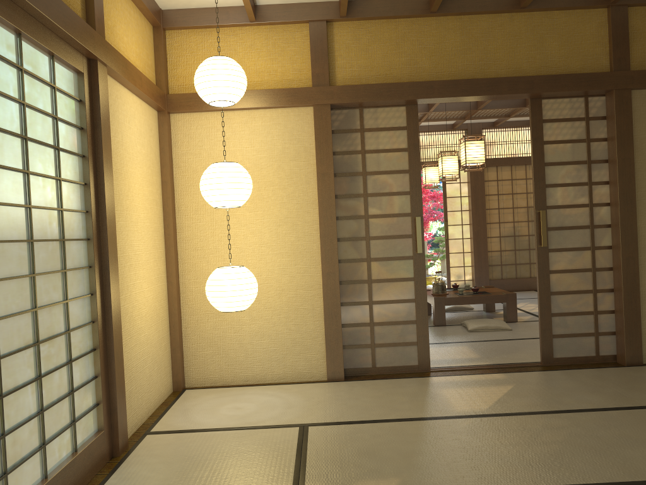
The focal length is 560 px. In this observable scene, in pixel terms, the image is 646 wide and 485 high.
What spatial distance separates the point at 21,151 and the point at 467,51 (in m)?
3.46

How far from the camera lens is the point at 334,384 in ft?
14.4

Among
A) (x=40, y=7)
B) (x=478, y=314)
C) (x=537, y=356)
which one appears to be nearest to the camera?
(x=40, y=7)

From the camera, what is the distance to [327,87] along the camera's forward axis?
4465 millimetres

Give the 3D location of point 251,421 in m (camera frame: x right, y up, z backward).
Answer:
(-0.46, -1.15, -3.61)

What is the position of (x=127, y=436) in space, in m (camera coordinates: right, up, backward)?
(-1.15, -1.13, -3.28)

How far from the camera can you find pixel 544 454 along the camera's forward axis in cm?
287

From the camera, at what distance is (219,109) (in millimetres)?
4477

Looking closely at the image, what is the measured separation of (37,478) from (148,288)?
172 cm

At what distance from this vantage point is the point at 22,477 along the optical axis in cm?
228

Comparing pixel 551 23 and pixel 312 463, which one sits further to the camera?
pixel 551 23

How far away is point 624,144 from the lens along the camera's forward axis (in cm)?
450

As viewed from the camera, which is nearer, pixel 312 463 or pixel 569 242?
pixel 312 463

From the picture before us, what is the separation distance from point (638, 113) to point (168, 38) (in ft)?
12.7

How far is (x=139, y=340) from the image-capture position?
12.3 ft

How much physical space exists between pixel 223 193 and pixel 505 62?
101 inches

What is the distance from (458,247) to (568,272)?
17.6ft

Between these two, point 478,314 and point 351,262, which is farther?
point 478,314

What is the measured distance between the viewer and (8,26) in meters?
2.34

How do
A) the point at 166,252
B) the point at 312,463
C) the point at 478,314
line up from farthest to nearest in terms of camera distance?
1. the point at 478,314
2. the point at 166,252
3. the point at 312,463

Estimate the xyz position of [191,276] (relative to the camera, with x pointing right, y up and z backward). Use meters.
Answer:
(-1.07, -0.27, -4.56)

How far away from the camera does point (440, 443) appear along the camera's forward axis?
309 cm

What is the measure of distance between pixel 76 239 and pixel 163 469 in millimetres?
1280
